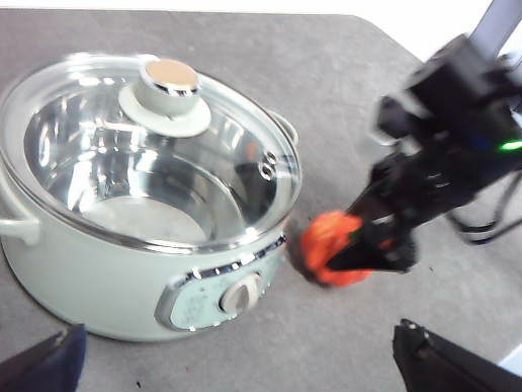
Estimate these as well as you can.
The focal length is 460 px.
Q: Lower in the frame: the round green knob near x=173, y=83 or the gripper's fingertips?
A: the gripper's fingertips
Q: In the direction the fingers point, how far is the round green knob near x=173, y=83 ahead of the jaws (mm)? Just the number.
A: 238
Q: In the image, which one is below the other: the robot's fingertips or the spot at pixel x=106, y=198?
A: the robot's fingertips
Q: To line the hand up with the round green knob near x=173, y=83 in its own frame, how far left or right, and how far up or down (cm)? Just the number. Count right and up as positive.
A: (-5.0, 6.4)
